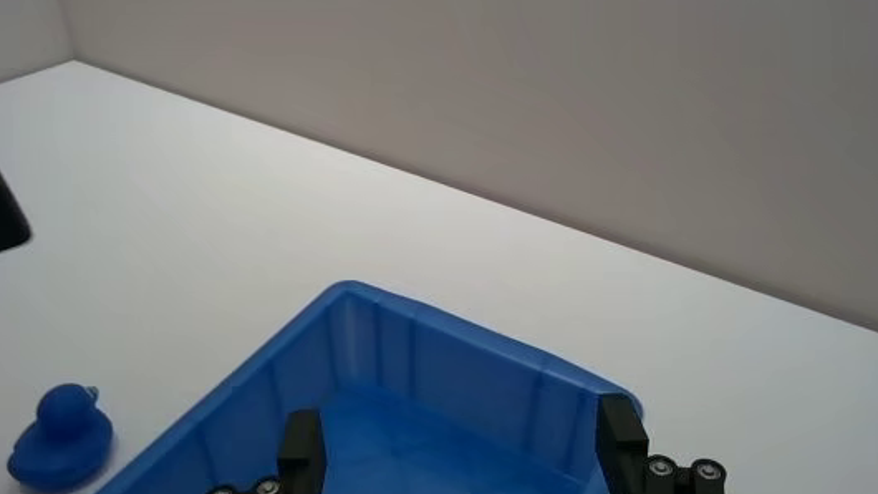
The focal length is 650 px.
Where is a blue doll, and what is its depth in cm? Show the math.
Location: (60, 440)
Edge pixels: (32, 422), (105, 465)
Span in pixels = √((105 - 32)² + (465 - 422)²) = 85 px
Actual span ≈ 4.3 cm
Distance = focal length · actual span / span in pixels = 650 · 4.3 / 85 = 32.9 cm
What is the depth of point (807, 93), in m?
0.405
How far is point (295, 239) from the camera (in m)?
0.515
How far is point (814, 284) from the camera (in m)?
0.464
